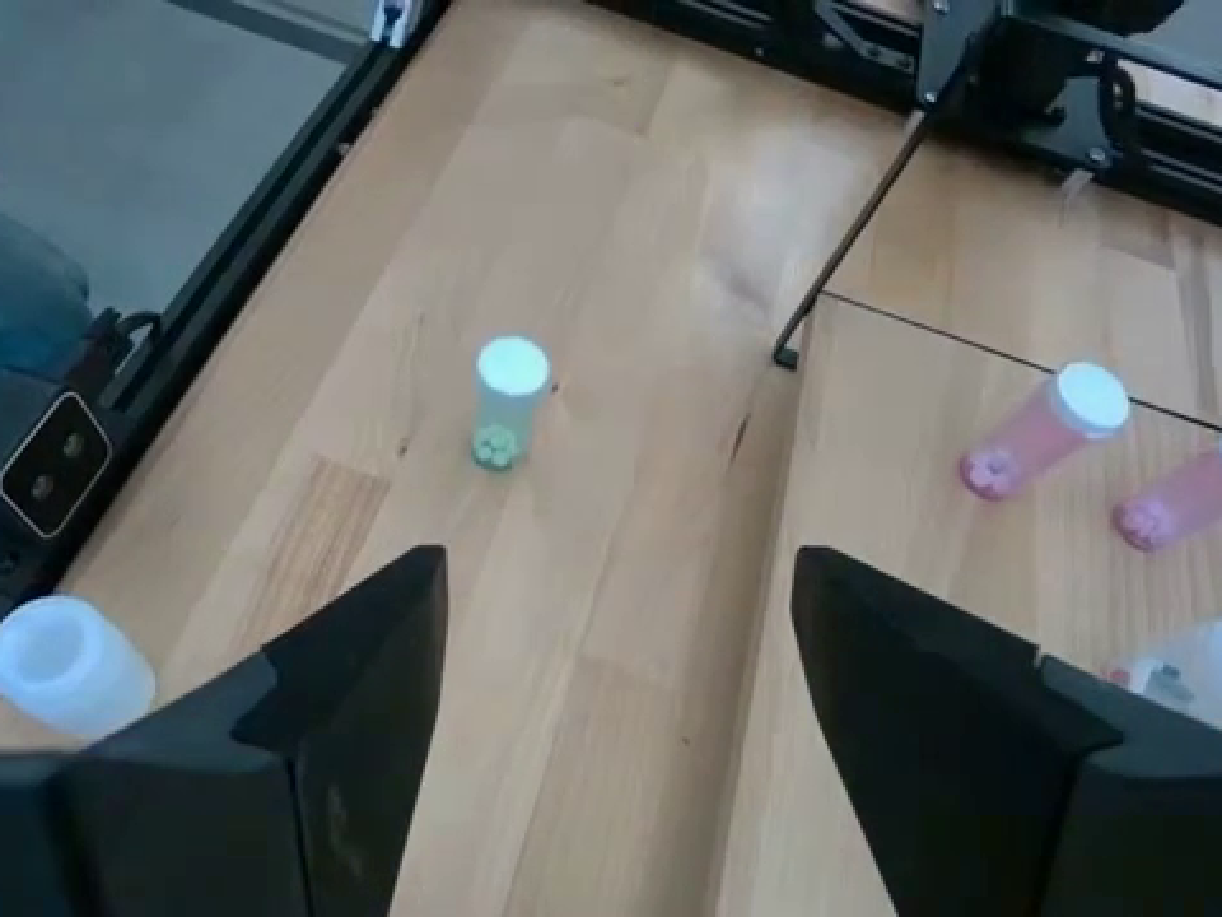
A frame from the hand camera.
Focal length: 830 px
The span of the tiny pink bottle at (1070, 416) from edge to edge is 0.9 inches.
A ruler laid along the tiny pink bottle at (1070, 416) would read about 2.6 inches.
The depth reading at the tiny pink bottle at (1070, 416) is 11.2 inches.
